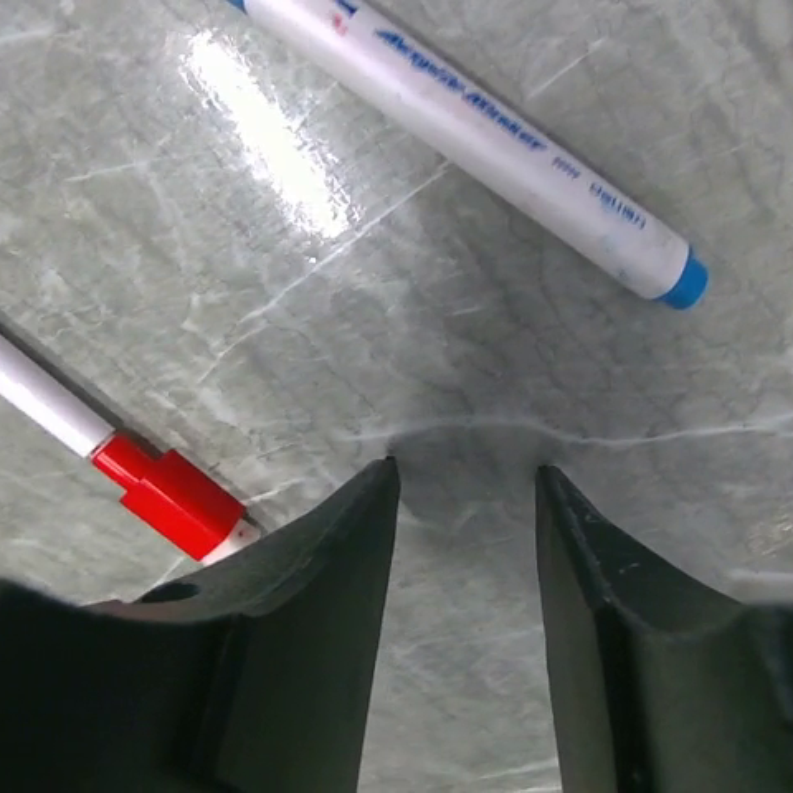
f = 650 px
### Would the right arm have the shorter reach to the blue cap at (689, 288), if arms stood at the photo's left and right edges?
yes

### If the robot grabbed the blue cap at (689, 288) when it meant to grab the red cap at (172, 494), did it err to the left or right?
right

